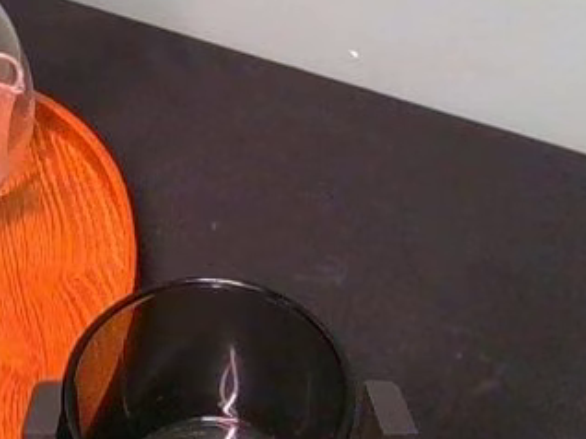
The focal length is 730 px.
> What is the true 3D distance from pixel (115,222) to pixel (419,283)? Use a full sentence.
The vector from pixel (115,222) to pixel (419,283) has a length of 11.8 centimetres.
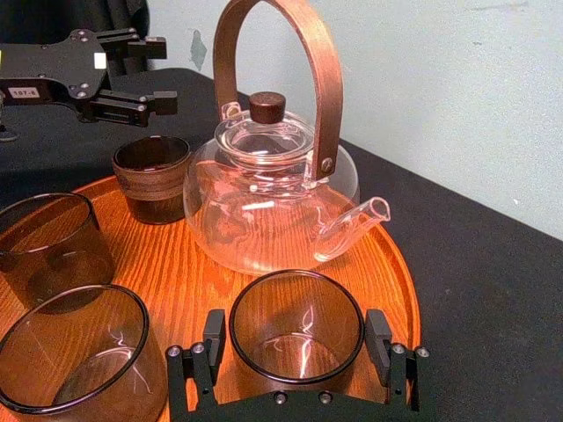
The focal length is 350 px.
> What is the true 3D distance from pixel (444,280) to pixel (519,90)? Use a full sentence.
The vector from pixel (444,280) to pixel (519,90) has a length of 18.2 centimetres.
